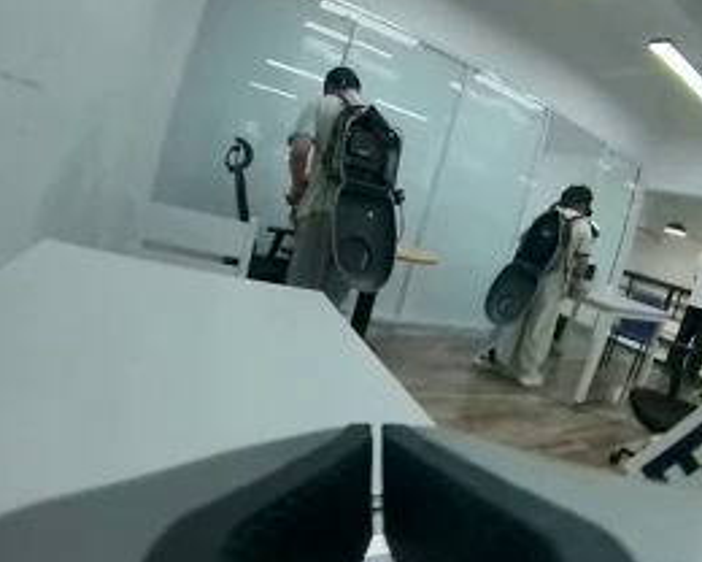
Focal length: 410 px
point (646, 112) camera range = 389 centimetres
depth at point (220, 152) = 248 centimetres
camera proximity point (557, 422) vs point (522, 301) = point (557, 422)
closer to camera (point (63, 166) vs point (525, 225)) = point (63, 166)
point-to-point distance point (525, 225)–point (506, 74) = 141 centimetres
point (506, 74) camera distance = 305 centimetres
